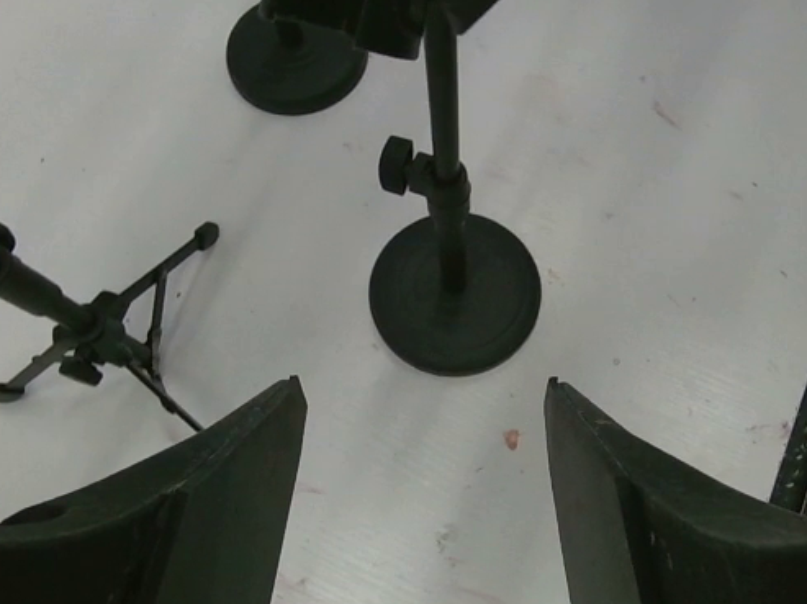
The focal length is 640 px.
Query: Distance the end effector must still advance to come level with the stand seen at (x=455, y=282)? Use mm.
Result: 199 millimeters
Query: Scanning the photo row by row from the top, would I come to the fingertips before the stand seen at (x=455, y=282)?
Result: no
